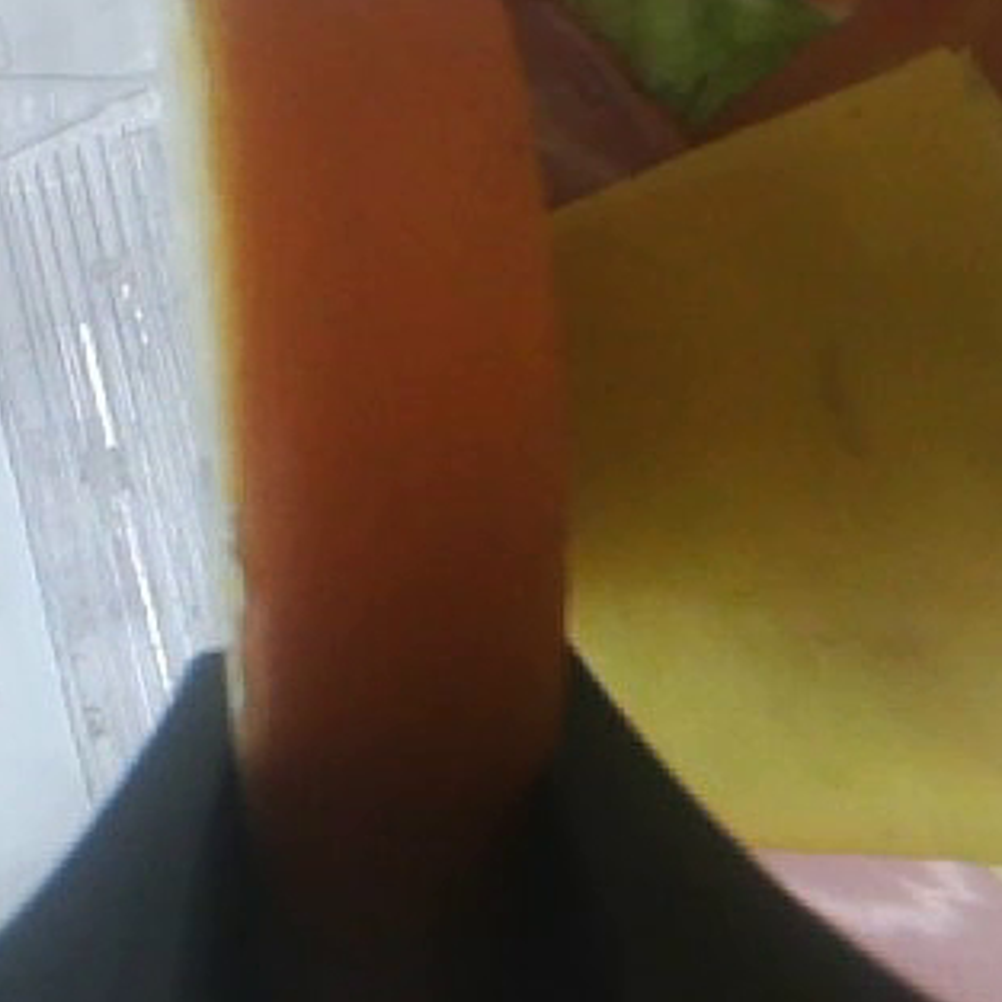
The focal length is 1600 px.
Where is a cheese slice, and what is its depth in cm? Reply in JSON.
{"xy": [885, 606], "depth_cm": 16.8}
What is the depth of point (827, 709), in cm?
17.8
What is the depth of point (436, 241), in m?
0.089
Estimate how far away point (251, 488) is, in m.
0.089
